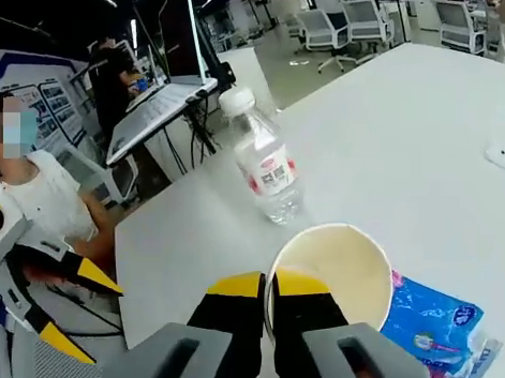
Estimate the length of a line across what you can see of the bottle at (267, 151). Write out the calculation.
Physical size ~ 5.3 cm
Opposite edges: (237, 165), (285, 143)
Size in pixels = sqrt((285 - 237)**2 + (165 - 143)**2) = 53 px
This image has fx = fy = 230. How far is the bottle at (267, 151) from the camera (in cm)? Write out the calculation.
Depth = focal length * physical size / size in pixels = 230 * 5.3 / 53 = 23.0 cm
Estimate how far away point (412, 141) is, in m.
0.306
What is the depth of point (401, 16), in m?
2.294
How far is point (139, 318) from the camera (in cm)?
23.1
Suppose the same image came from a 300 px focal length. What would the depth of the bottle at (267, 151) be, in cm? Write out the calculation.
Depth = focal length * physical size / size in pixels = 300 * 5.3 / 53 = 30.0 cm
